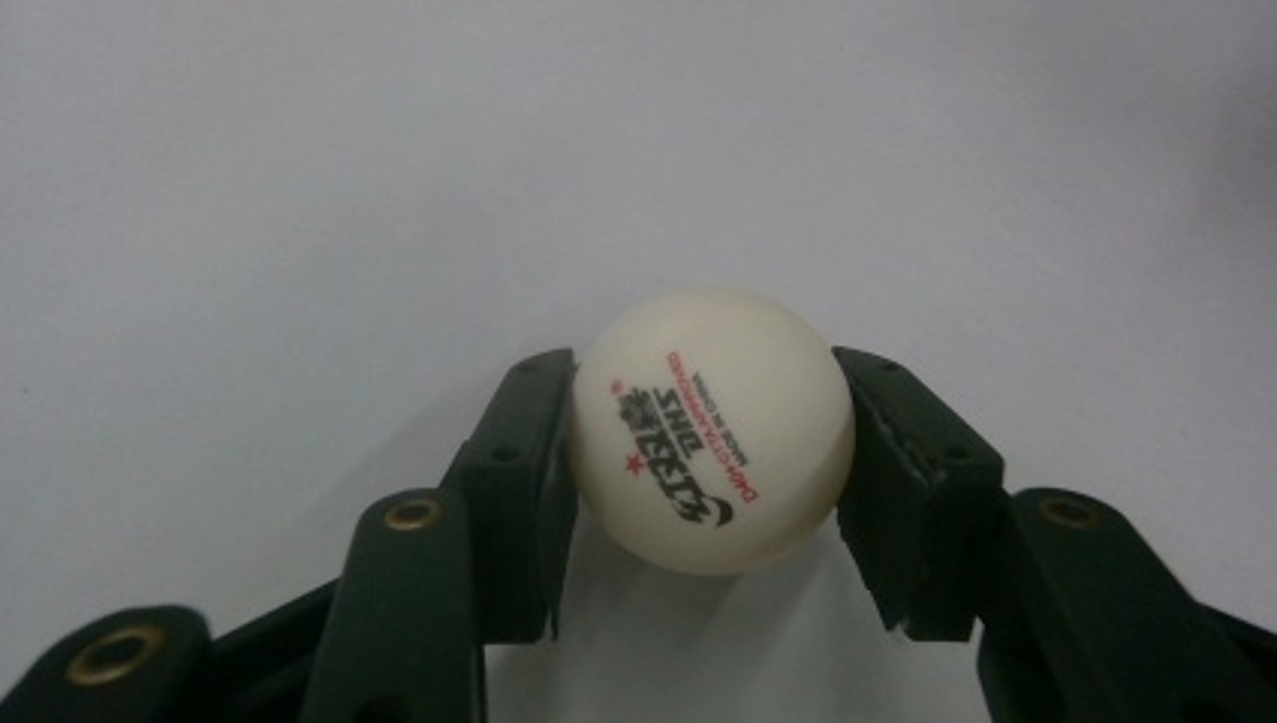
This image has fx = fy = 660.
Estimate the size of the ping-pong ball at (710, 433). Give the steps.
True span ≈ 3.1 cm
Endpoints: (710, 290), (710, 573)
Span in pixels = 573 - 290 = 283 px
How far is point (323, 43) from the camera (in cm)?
16.4
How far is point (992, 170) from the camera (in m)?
0.172
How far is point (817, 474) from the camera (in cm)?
6.8
